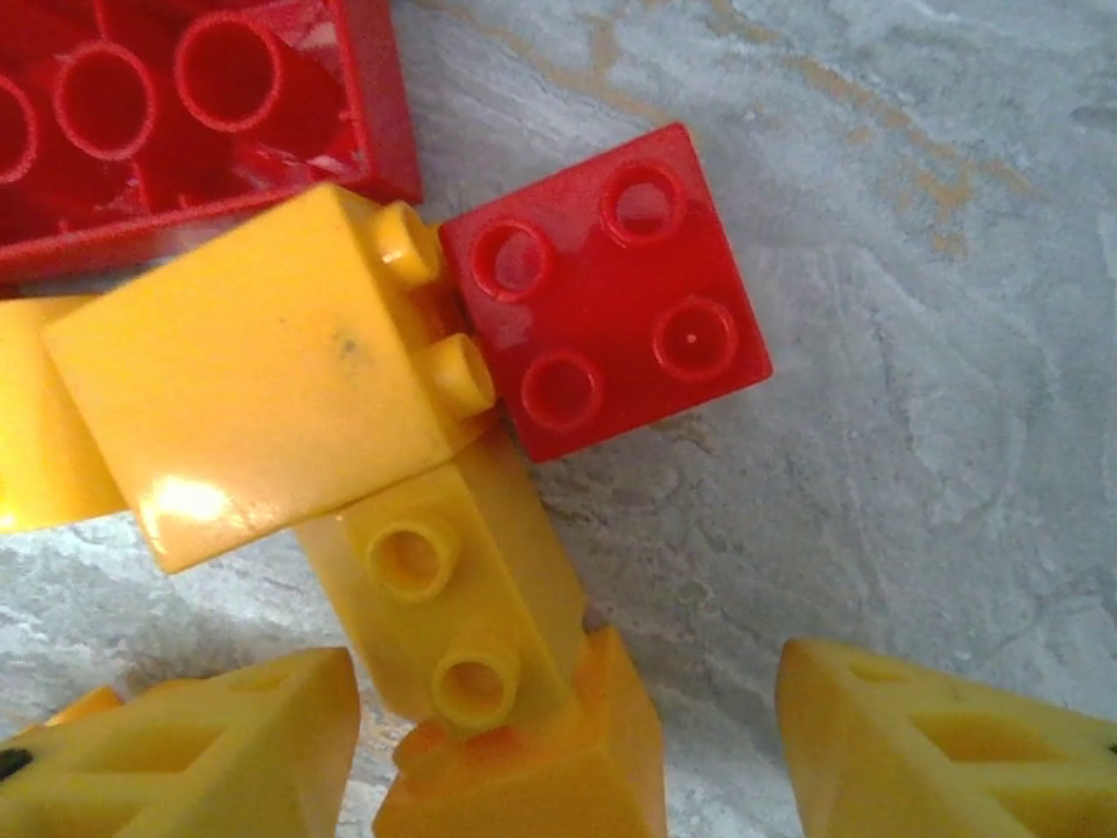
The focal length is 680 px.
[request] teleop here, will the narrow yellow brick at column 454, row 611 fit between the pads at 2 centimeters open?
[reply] No.
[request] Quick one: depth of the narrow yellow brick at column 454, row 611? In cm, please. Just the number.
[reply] 7.8
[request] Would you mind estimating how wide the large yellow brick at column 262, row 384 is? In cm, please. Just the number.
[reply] 4.0
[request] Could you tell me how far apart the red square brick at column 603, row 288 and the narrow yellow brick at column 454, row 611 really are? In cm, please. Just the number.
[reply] 4.1
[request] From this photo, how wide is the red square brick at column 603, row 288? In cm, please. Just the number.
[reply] 3.1
